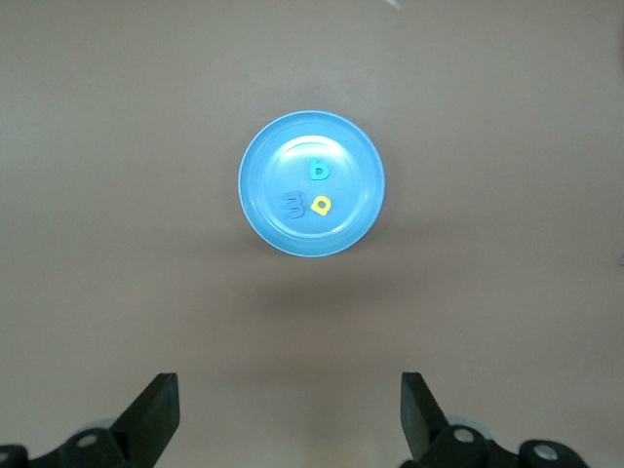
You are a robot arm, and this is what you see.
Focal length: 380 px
Operator: Would you say the blue plate at <273, 167> is left or right of the gripper?
Robot: left
Operator: How big a vertical shift, in the tool frame, aims the gripper at the blue plate at <273, 167>?
Robot: up: 12.8cm
Operator: Depth of the blue plate at <273, 167> from the viewer?
Robot: around 52.1cm
